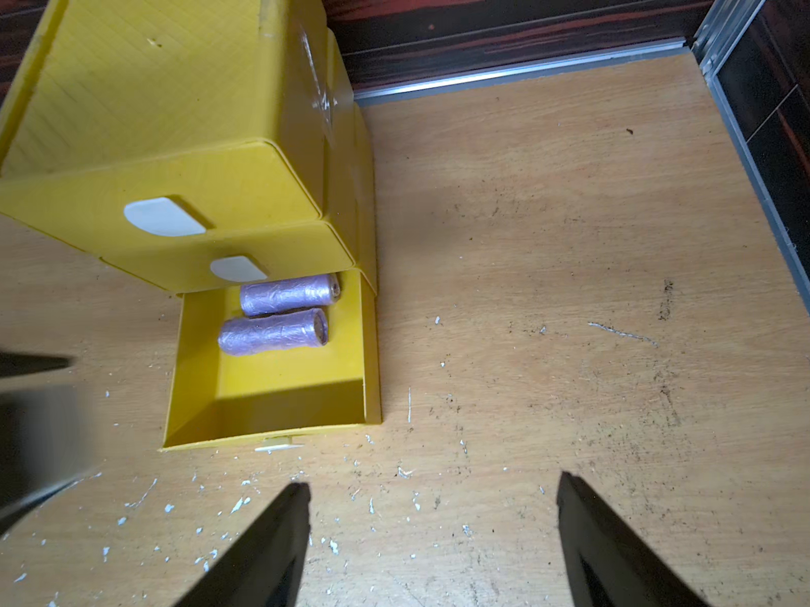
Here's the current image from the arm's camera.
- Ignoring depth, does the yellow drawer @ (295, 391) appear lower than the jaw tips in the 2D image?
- No
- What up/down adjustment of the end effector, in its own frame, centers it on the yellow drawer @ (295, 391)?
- Down 0.153 m
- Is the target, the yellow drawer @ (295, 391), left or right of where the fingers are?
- Left
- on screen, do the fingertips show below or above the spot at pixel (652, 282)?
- Below
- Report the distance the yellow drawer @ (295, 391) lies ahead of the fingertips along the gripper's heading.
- Approximately 0.223 m
